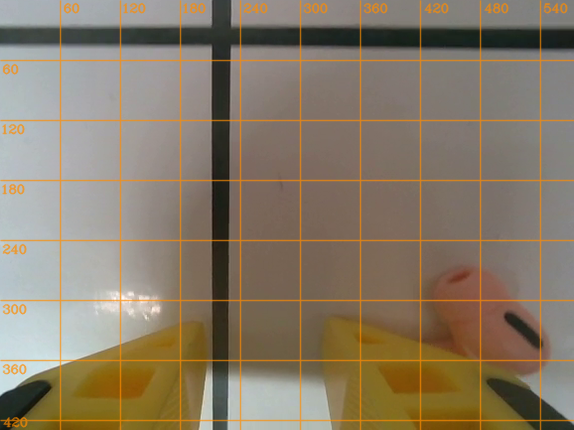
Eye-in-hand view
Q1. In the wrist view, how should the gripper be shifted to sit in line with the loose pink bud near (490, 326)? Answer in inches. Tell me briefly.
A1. The move is 1.9 in to the right and 0.3 in up.

